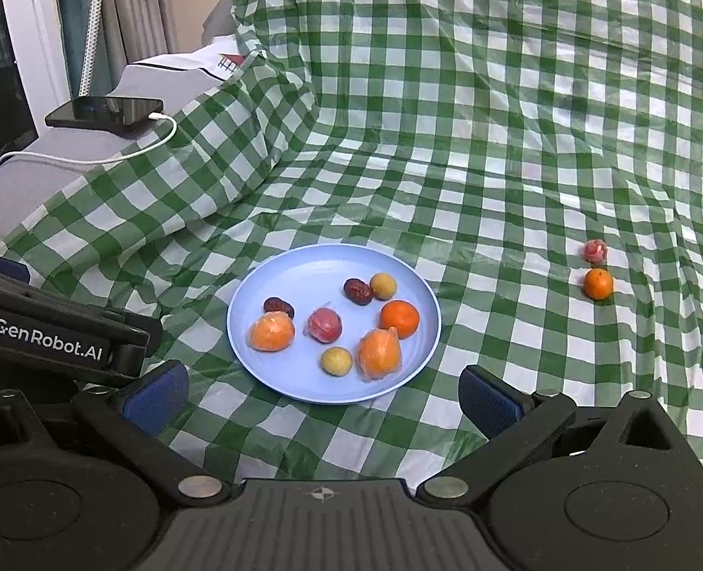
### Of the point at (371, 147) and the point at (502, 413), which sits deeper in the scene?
the point at (371, 147)

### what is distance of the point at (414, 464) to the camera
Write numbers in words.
twelve inches

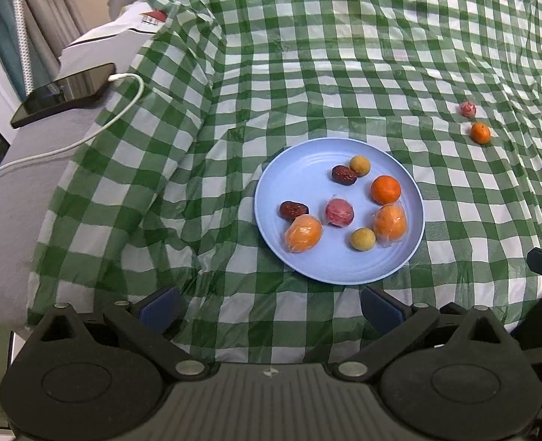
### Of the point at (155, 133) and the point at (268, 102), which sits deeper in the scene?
the point at (268, 102)

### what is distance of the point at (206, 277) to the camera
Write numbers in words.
eleven inches

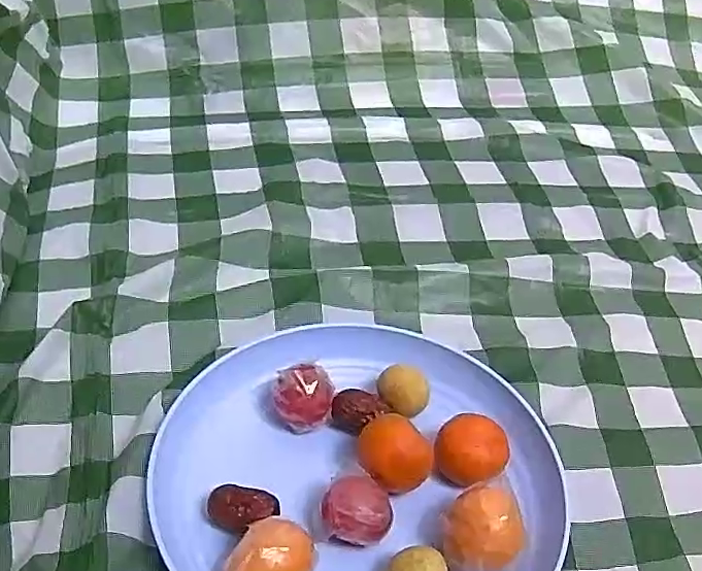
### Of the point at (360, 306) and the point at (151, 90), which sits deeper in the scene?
the point at (151, 90)

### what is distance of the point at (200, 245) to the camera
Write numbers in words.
nineteen inches

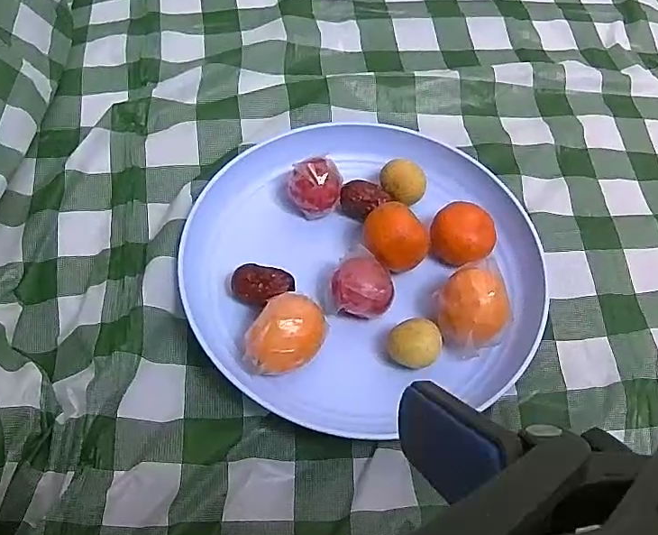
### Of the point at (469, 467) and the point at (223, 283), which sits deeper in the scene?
the point at (223, 283)

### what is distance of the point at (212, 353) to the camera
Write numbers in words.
twelve inches

